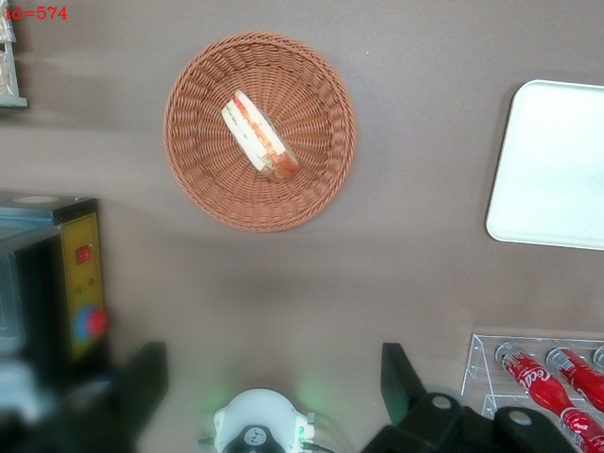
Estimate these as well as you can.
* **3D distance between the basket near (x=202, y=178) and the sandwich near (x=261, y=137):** 15 cm
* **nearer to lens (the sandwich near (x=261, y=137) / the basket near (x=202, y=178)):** the sandwich
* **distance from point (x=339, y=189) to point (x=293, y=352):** 34 cm
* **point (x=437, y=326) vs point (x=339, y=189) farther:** point (x=437, y=326)
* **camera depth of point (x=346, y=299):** 68 cm
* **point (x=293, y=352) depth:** 71 cm
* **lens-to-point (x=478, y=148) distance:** 61 cm
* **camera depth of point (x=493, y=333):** 69 cm
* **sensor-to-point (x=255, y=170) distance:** 61 cm
